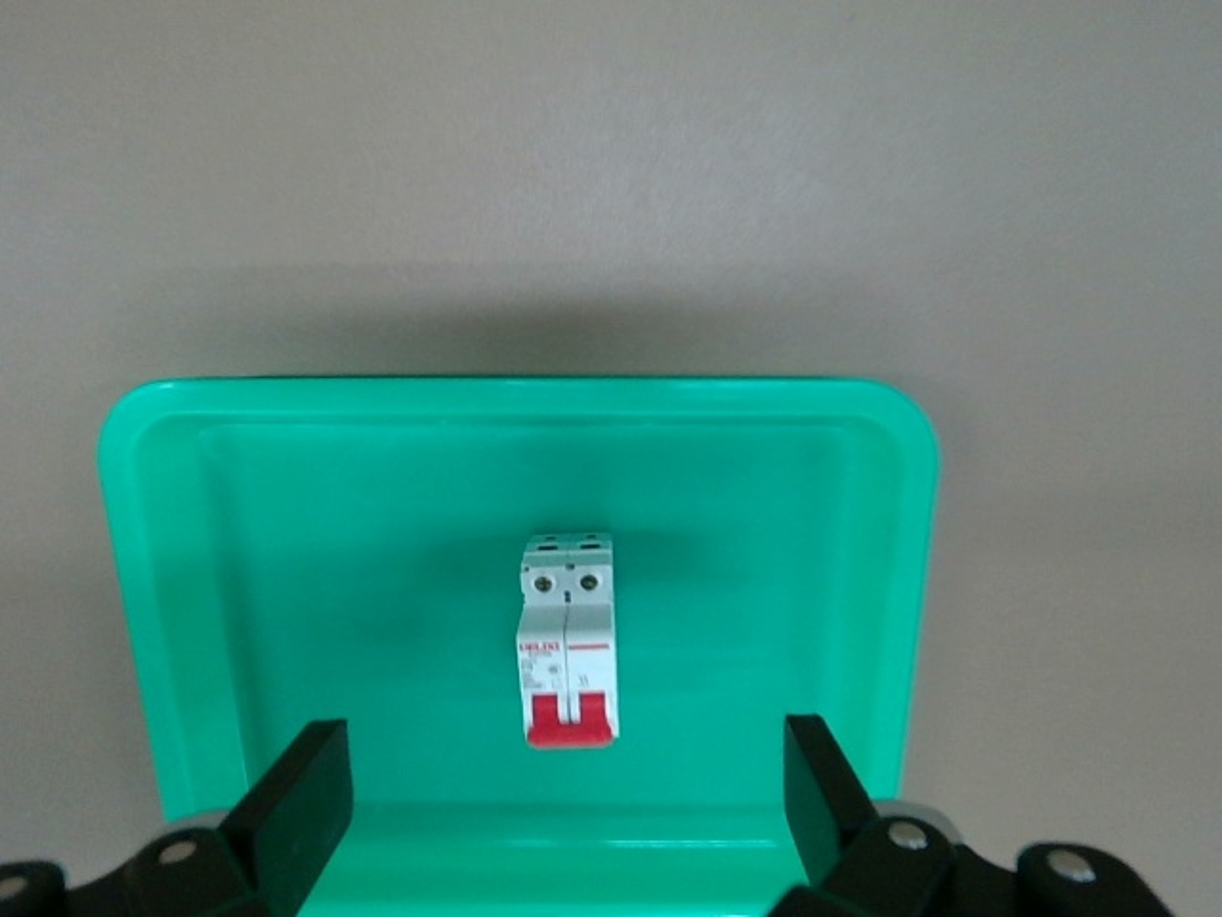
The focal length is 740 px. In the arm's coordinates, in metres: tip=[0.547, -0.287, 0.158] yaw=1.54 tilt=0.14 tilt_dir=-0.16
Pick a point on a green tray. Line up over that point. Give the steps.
Green tray: at (319, 533)
Going straight down, the gripper lands at: (593, 505)
Error right in the picture ~ -0.122 m
Error up in the picture ~ -0.013 m
Picture right, in the arm's axes = (cos(yaw), sin(yaw)) = (cos(1.54), sin(1.54)) = (0.031, 1.000)
Picture up, in the arm's axes = (-sin(yaw), cos(yaw)) = (-1.000, 0.031)
Move = error right * picture right + error up * picture up = -0.122 * (0.031, 1.000) + (-0.013) * (-1.000, 0.031) = (0.009, -0.122) m
New position = tip + move = (0.547, -0.287) + (0.009, -0.122) = (0.556, -0.409) m
Length of the move = sqrt(0.009**2 + (-0.122)**2) = 0.122 m
Lined up before moving (within 0.02 m)? 0.122 >= 0.02, so no
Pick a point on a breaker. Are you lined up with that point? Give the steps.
Breaker: at (566, 629)
Going straight down, the gripper lands at: (593, 505)
Error right in the picture ~ -0.008 m
Error up in the picture ~ -0.028 m
Picture right, in the arm's axes = (cos(yaw), sin(yaw)) = (cos(1.54), sin(1.54)) = (0.031, 1.000)
Picture up, in the arm's axes = (-sin(yaw), cos(yaw)) = (-1.000, 0.031)
Move = error right * picture right + error up * picture up = -0.008 * (0.031, 1.000) + (-0.028) * (-1.000, 0.031) = (0.028, -0.009) m
New position = tip + move = (0.547, -0.287) + (0.028, -0.009) = (0.575, -0.296) m
Length of the move = sqrt(0.028**2 + (-0.009)**2) = 0.029 m
Lined up (within 0.02 m)? 0.029 >= 0.02, so no
